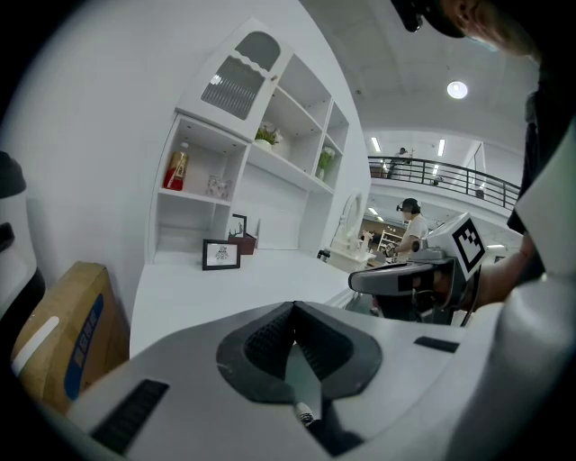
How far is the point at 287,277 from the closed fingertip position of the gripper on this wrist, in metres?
0.496

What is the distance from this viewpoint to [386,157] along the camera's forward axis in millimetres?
3586

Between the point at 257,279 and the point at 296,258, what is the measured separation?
1.418 feet

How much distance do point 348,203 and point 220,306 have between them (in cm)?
177.0

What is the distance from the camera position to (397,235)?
4.430m

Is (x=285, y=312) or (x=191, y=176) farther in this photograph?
(x=191, y=176)

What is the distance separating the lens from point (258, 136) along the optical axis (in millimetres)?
603

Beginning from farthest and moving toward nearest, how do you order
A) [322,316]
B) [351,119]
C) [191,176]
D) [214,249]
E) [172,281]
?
[351,119] → [191,176] → [214,249] → [172,281] → [322,316]

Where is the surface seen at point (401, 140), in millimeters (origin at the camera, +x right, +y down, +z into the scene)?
(3614, -2977, 3177)

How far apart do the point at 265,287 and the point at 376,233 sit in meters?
5.631

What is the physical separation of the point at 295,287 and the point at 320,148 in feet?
2.584

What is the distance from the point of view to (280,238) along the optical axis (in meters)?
1.015

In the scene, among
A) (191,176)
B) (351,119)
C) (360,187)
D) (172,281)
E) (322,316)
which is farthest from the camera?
(360,187)

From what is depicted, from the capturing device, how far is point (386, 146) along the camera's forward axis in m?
3.559

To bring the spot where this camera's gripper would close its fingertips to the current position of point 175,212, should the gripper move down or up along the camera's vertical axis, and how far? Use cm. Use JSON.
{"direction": "up", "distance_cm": 14.7}

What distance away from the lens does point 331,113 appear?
82.8 cm

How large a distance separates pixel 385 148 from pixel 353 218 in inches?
151.57

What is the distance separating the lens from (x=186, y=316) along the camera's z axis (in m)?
0.230

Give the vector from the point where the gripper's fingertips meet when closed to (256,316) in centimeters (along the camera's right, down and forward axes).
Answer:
(-3.0, 0.1, -3.1)

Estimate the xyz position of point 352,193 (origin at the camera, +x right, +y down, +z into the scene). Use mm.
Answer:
(838, -533, 1714)

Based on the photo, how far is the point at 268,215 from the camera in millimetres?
922

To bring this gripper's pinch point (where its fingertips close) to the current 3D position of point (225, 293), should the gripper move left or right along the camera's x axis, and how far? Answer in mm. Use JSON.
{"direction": "left", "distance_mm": 198}

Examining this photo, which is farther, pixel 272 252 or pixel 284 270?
pixel 272 252

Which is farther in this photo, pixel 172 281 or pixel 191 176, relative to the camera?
pixel 191 176

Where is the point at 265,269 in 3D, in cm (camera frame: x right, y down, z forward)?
(-11.2, 17.1, 60.5)

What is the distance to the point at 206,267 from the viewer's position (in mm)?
441

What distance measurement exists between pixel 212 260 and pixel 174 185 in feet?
1.047
